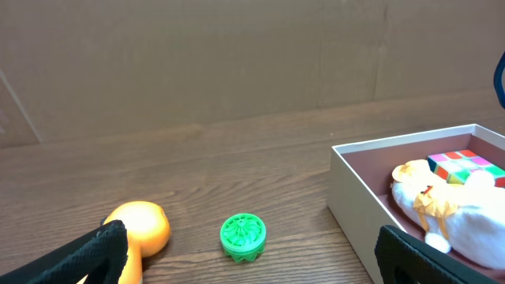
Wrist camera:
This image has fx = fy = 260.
Q: Should I advise someone starting from the colour cube at pixel [453, 165] to search to the left in the image for the round green plastic spoked toy at pixel [242, 229]?
A: yes
Q: To slide the colour cube at pixel [453, 165] toward the centre of the photo, which side of it should I push, left or right?
A: right
